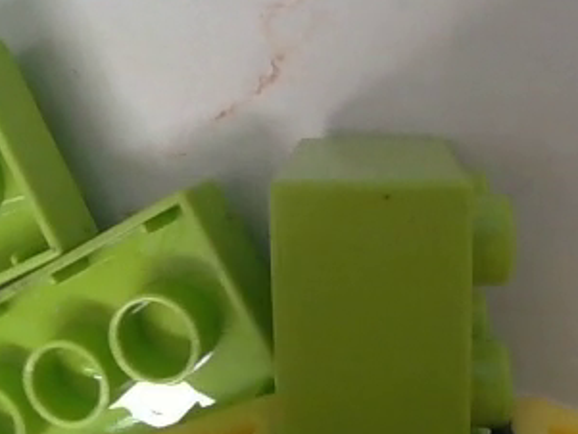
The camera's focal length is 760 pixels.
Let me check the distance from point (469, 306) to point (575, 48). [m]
0.040
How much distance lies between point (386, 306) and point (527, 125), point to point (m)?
0.037
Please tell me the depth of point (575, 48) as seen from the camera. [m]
0.091
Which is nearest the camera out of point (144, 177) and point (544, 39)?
point (544, 39)
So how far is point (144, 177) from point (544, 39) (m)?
0.060
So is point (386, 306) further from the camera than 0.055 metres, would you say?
Yep.
